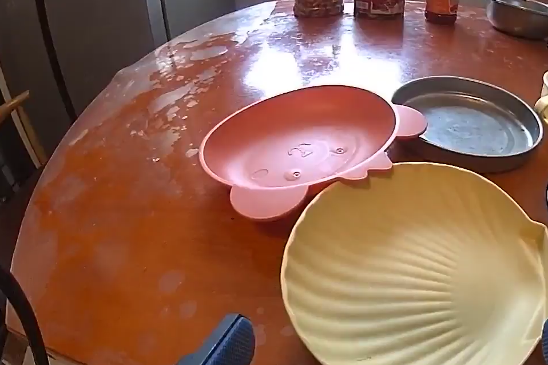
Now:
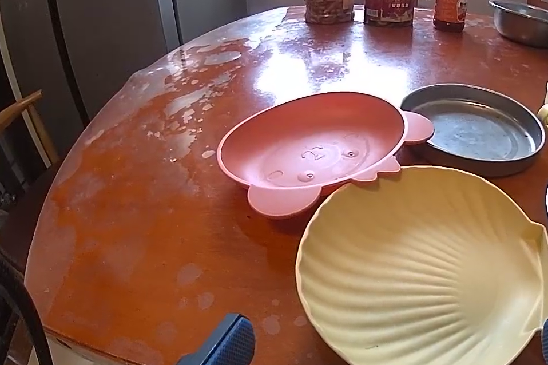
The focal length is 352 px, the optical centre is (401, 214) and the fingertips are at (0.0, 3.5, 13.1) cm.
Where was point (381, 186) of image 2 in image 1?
[372, 184]
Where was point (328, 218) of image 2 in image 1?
[315, 219]
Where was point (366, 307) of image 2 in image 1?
[357, 315]
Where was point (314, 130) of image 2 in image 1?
[301, 125]
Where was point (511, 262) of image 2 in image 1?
[510, 263]
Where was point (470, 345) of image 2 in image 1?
[468, 355]
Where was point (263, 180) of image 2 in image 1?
[247, 179]
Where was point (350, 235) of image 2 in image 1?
[339, 238]
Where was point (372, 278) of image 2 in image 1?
[363, 284]
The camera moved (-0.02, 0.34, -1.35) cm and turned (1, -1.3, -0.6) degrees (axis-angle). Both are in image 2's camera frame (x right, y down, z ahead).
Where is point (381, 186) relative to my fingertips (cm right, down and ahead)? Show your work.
In image 1: (372, 184)
Lens distortion: small
Without the rotation = (372, 184) rotated by (-1, 1.3, 0.6) degrees = (380, 190)
Shift in y = 190 - 186 = 4 px, too small to triangulate
Depth by eye ≈ 23.3 cm
Right of the camera = (x - centre x) * depth / focal length = (381 - 401) * 23.3 / 352 = -1.3 cm
Down from the camera = (y - centre y) * depth / focal length = (186 - 214) * 23.3 / 352 = -1.9 cm
Offset = (right, down, depth) - fingertips = (-1.3, -1.9, 23.3) - (0.0, 3.5, 13.1) = (-1.3, -5.4, 10.2) cm
Between the fingers? no
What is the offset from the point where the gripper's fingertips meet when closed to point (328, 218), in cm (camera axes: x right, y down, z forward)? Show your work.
In image 1: (315, 219)
Lens distortion: small
Without the rotation = (315, 219) rotated by (-1, 1.3, 0.6) degrees = (323, 224)
Shift in y = 224 - 218 = 6 px, too small to triangulate
Depth by eye ≈ 20.6 cm
Right of the camera = (x - centre x) * depth / focal length = (328 - 401) * 20.6 / 352 = -4.3 cm
Down from the camera = (y - centre y) * depth / focal length = (218 - 214) * 20.6 / 352 = 0.2 cm
Offset = (right, down, depth) - fingertips = (-4.3, 0.2, 20.6) - (0.0, 3.5, 13.1) = (-4.3, -3.3, 7.5) cm
Between the fingers? no
